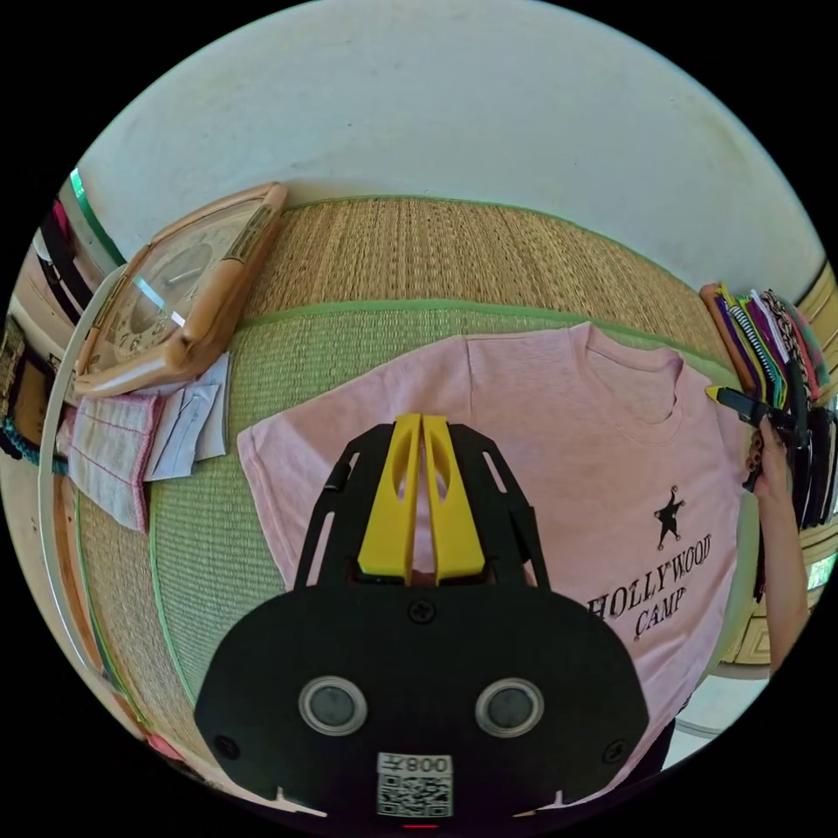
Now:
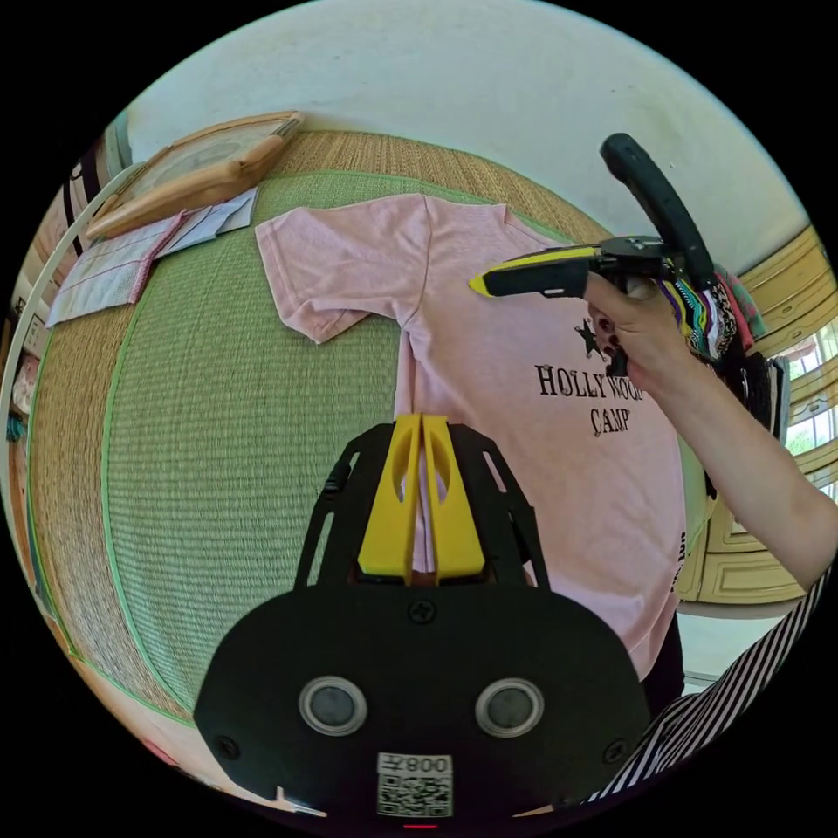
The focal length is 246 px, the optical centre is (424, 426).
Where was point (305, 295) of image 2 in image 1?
hidden
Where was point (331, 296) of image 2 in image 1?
hidden
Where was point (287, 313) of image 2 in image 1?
hidden
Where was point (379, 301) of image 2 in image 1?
hidden
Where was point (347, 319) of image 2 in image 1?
hidden
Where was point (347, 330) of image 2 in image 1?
hidden
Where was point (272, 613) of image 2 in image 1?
on the gripper
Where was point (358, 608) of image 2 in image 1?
on the gripper
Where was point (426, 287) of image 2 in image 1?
hidden
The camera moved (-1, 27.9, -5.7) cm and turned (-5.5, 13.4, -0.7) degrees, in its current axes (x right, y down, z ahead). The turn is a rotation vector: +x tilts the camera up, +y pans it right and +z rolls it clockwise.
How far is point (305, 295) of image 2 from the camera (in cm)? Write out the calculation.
Match in image 1: hidden, so can't triangulate
Depth ≈ 22.3 cm
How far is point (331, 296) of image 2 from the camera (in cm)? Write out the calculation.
Match in image 1: hidden, so can't triangulate
Depth ≈ 23.1 cm
